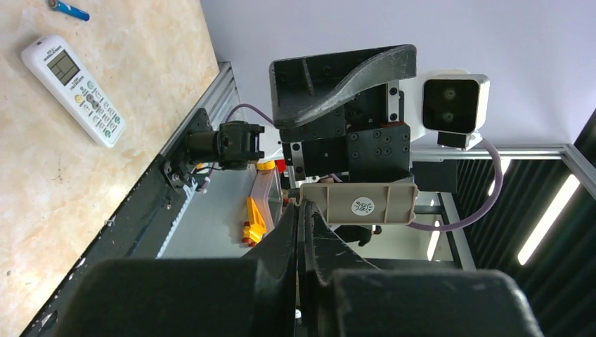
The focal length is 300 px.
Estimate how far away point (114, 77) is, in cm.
41.3
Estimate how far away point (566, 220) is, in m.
2.147
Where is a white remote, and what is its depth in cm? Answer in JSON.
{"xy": [53, 62], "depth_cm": 30.5}
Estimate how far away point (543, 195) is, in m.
2.379
